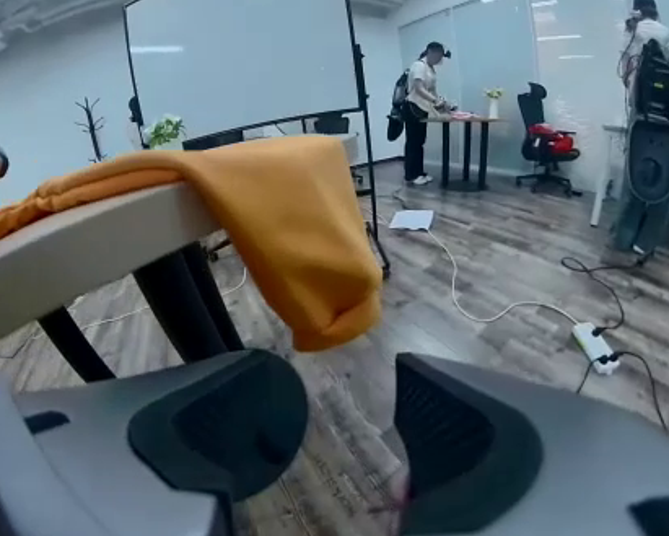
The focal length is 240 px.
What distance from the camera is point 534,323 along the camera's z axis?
0.825 m

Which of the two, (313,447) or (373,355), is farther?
(373,355)

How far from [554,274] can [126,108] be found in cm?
405.8

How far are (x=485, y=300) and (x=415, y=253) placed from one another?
0.513m

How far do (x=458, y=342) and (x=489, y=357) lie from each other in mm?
122

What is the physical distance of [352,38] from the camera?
0.846m

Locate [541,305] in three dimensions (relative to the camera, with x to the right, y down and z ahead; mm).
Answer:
(892, 186, 887)

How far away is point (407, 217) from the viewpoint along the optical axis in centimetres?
182.8

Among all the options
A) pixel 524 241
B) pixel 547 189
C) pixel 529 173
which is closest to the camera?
pixel 524 241

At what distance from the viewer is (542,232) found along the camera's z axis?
1379 mm

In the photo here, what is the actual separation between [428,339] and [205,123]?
4.640 ft

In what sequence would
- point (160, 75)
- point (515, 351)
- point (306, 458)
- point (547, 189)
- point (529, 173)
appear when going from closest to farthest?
point (306, 458)
point (515, 351)
point (160, 75)
point (547, 189)
point (529, 173)

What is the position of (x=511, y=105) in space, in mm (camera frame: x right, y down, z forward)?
(2144, -1875, 2157)

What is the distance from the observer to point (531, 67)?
5.705ft

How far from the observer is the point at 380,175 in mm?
3303

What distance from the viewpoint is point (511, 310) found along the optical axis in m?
0.910

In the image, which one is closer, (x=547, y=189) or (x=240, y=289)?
(x=240, y=289)

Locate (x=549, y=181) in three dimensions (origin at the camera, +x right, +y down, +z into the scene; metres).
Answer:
(2.491, -0.920, 2.181)

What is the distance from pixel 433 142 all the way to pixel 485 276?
3.131m

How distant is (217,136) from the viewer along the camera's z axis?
105.5 centimetres

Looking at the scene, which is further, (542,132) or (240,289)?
(542,132)

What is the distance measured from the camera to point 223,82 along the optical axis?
0.917 m

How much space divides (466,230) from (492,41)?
8.673 feet
